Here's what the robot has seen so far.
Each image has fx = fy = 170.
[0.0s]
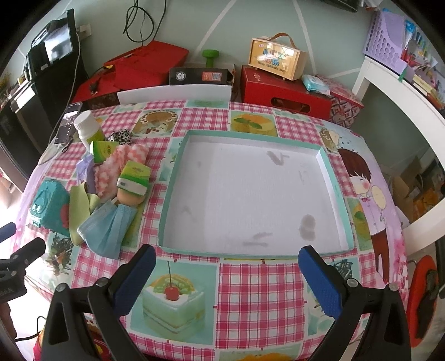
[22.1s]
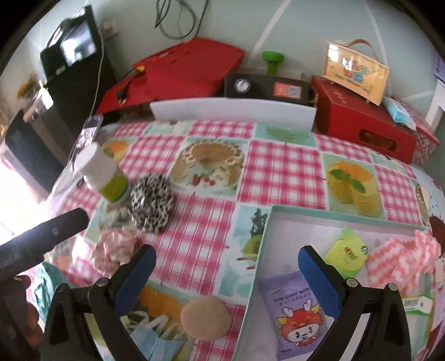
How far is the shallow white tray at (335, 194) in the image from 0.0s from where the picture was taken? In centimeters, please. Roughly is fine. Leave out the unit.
27
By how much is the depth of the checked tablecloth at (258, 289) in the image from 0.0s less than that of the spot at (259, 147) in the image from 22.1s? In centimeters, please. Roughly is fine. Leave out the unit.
7
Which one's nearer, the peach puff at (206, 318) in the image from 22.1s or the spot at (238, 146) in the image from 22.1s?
peach puff at (206, 318) in the image from 22.1s
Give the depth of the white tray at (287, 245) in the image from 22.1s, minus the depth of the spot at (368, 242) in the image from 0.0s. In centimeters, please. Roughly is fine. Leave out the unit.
-5
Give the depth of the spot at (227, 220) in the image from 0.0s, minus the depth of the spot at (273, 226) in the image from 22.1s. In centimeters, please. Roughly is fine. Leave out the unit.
6
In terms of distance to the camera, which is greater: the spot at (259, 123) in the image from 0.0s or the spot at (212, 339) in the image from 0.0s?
spot at (259, 123) in the image from 0.0s
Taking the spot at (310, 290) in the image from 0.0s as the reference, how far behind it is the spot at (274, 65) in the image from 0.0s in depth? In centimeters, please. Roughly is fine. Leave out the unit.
28
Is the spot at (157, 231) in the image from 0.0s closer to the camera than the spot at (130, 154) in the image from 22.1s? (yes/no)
Yes
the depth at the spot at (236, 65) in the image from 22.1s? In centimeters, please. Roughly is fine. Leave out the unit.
38
